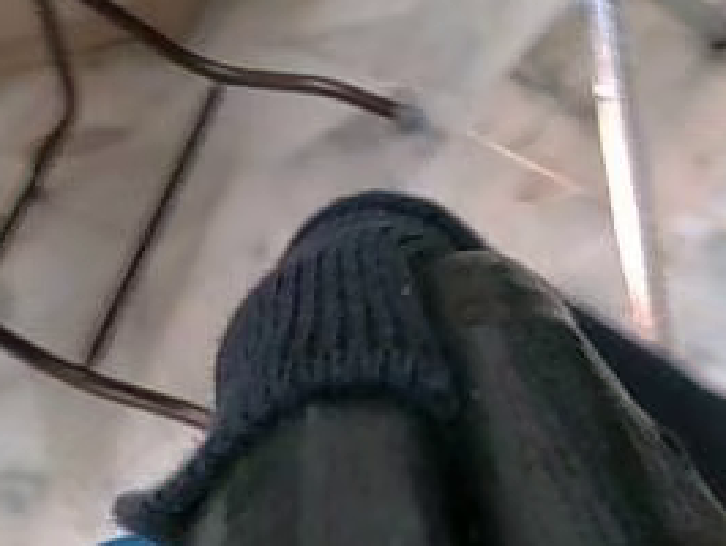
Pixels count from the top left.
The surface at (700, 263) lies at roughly 1.0m from the camera.
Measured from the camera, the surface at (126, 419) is 1.2m away.
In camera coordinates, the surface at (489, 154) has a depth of 1.2m.
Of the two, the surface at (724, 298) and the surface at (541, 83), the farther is the surface at (541, 83).
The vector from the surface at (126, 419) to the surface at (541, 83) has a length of 0.6m.
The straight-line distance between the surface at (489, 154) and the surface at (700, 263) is 0.3m.
